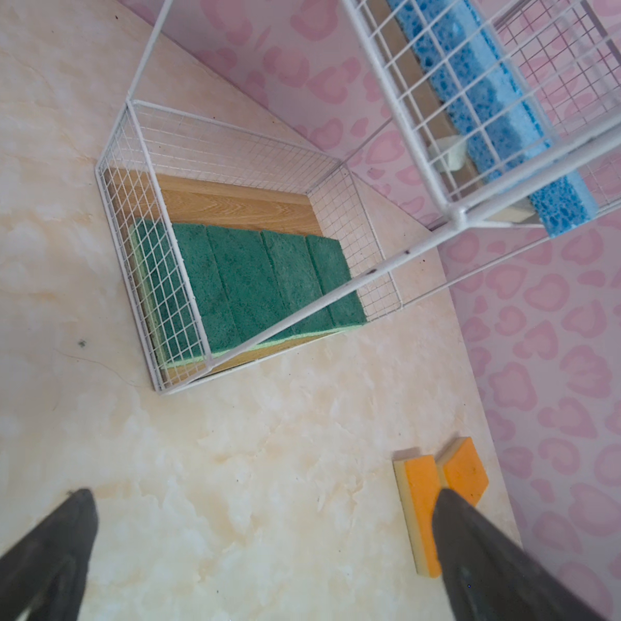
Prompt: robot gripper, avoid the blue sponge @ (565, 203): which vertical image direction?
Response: down

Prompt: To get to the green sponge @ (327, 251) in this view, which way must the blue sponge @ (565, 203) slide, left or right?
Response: left

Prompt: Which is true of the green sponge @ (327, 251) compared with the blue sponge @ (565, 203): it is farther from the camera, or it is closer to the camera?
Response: farther

